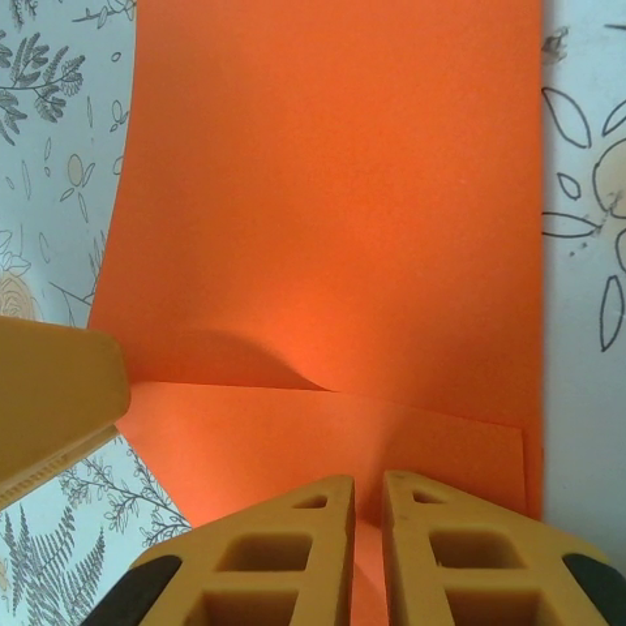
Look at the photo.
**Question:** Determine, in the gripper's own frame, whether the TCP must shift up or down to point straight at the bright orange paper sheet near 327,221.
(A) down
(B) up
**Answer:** B

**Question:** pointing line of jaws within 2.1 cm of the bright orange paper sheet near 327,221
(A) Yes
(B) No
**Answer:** B

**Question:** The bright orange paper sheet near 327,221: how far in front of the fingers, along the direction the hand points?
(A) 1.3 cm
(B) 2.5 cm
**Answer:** B

